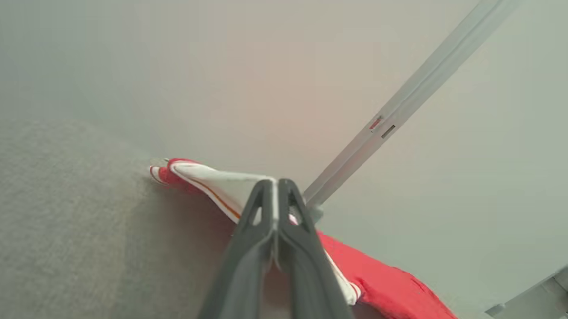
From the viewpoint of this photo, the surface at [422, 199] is 78.2 cm away.
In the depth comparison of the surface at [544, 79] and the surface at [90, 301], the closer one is the surface at [90, 301].
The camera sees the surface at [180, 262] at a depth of 20.6 cm.
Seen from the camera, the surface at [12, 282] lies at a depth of 13.4 cm.
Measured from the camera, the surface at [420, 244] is 87.9 cm away.
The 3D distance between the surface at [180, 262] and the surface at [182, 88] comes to 41.6 cm.
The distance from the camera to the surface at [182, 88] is 54.6 cm.
